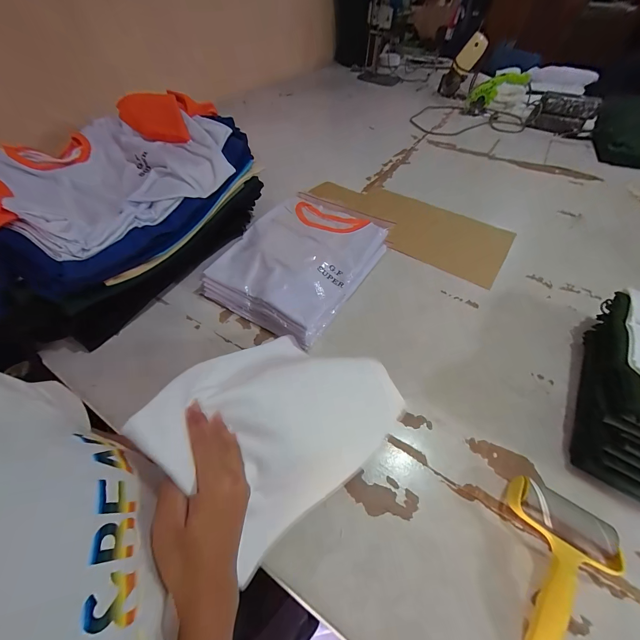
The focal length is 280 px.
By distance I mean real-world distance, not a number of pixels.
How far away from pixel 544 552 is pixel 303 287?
20.60 inches

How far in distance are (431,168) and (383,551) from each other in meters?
1.186

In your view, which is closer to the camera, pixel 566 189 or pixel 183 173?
pixel 183 173

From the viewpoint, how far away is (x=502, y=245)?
3.160ft

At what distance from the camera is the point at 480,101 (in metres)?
1.384

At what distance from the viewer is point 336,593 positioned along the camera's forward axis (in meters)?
0.330

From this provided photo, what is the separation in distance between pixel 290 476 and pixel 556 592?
0.325 m

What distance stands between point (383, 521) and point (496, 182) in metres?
1.225

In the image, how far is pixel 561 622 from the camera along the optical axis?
298mm

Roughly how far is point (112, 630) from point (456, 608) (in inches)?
14.35

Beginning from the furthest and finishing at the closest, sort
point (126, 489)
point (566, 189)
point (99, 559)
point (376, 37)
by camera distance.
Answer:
point (376, 37), point (566, 189), point (126, 489), point (99, 559)

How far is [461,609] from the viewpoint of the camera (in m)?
0.326

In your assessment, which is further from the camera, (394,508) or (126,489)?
(394,508)

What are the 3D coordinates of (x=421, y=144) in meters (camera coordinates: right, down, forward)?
(0.436, -0.753, 1.190)

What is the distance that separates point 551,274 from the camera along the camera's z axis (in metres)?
0.888

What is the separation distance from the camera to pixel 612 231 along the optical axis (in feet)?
2.596

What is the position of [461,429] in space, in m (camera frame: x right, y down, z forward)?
(0.232, 0.180, 0.454)

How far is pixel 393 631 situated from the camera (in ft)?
1.011

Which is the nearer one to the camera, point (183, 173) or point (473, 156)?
point (183, 173)

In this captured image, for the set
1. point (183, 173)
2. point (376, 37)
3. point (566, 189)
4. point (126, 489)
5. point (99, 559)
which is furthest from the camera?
point (376, 37)

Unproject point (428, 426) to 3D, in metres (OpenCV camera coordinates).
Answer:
(0.179, 0.175, 0.456)

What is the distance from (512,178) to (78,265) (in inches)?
53.85

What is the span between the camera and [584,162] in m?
1.072
